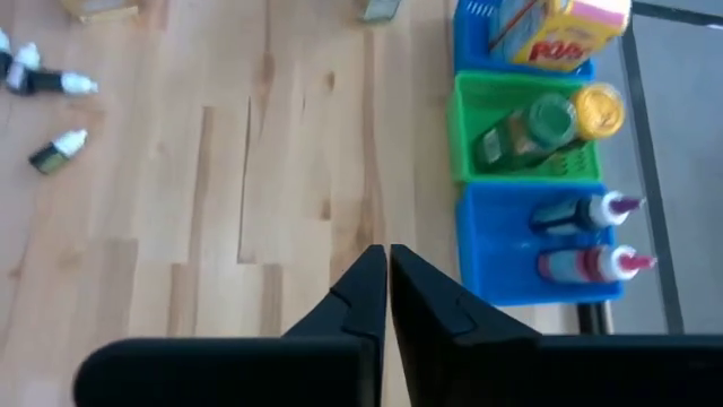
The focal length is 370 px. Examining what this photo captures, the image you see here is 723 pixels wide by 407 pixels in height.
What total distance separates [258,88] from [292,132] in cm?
5.9

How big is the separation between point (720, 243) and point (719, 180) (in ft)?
0.912

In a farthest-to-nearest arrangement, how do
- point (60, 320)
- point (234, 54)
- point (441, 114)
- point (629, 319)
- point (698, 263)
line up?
point (698, 263), point (629, 319), point (441, 114), point (234, 54), point (60, 320)

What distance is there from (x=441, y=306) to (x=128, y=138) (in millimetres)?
375

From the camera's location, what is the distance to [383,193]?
385 millimetres

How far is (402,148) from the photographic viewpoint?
400 mm

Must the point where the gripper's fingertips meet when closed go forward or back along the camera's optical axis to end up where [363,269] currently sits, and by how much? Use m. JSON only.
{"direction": "back", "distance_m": 0.023}

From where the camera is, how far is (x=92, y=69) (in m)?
0.354

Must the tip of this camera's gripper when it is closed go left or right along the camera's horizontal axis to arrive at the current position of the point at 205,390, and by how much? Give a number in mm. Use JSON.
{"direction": "left", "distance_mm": 26}

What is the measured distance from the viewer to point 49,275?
12.34 inches

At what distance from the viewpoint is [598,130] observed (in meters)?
0.321

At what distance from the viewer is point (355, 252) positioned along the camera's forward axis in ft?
1.206

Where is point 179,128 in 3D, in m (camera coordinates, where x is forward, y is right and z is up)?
(0.359, -0.178, 0.072)

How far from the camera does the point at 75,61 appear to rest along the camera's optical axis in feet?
1.156

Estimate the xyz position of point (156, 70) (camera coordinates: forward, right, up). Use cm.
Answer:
(36.6, -20.4, 13.1)

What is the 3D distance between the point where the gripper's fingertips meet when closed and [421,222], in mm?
284

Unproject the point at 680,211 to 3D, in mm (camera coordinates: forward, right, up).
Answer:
(1481, 1307, -44)

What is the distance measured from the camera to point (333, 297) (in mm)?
73

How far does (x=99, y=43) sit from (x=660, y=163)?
1.901 meters

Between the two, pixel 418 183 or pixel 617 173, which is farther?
pixel 617 173

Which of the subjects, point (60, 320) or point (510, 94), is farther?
point (510, 94)

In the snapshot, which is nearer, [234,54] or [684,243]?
[234,54]

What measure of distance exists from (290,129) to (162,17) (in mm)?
178

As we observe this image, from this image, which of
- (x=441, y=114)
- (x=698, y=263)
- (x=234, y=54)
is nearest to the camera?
(x=234, y=54)

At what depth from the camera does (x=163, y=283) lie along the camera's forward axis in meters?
0.329

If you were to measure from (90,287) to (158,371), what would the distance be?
36.0 centimetres

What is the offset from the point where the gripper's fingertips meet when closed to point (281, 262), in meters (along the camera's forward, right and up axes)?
(0.243, -0.085, -0.040)
